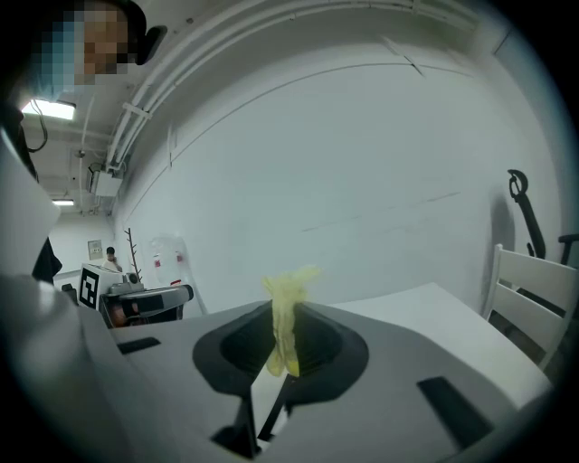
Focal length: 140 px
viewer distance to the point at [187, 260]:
1119 mm
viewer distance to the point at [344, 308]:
429 mm
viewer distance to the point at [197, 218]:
1030 mm
